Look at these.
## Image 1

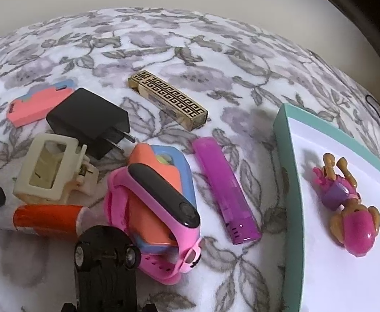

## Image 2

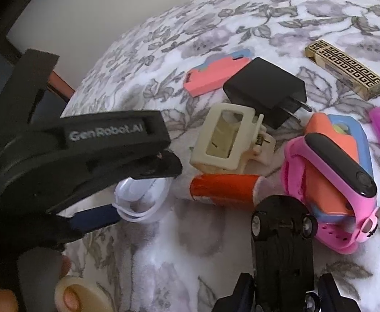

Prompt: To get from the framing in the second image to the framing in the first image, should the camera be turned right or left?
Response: right

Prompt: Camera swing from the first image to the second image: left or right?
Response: left

